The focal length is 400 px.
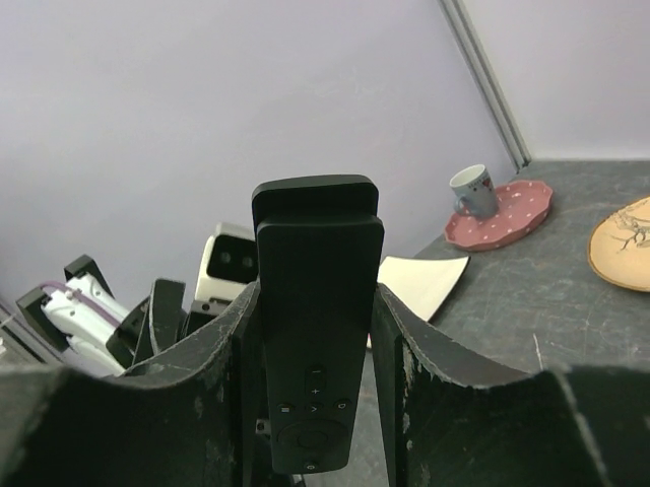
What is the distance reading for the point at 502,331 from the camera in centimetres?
51.0

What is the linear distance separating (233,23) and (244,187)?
28.8 cm

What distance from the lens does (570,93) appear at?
70.7 centimetres

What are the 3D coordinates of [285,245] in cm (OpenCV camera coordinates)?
(-1.1, 0.0, 11.8)

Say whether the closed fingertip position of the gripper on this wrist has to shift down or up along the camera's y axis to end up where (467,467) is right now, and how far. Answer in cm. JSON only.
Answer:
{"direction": "down", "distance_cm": 1.6}

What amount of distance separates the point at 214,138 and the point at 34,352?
1.575ft

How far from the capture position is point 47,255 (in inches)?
27.03

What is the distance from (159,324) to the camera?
0.254m

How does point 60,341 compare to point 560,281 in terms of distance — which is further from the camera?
point 560,281

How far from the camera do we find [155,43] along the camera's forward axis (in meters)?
0.671

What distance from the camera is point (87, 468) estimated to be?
0.041 meters

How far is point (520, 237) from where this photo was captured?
648mm

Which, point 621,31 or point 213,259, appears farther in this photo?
point 621,31

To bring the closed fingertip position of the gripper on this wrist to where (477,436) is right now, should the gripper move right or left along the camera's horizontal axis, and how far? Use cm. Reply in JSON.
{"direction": "right", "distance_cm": 2.4}

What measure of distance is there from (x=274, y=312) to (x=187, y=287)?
0.676 metres

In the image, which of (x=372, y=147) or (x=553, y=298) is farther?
(x=372, y=147)

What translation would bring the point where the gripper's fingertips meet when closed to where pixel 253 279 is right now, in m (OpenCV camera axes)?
(-0.055, 0.011, 0.179)

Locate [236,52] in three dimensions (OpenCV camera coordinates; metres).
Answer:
(-0.156, -0.344, 0.708)

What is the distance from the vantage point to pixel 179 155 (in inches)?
28.06

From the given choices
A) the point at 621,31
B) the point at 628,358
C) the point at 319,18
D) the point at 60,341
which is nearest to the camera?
the point at 628,358

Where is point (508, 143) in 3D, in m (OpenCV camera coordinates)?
(0.418, -0.228, 0.892)

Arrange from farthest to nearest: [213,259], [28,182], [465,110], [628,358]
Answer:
[465,110] → [28,182] → [628,358] → [213,259]

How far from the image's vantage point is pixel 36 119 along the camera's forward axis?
0.643m

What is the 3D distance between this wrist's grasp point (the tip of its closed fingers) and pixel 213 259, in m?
0.185

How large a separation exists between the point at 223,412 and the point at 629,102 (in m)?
0.786

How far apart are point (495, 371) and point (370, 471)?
1.471 feet

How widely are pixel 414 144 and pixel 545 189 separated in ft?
0.891
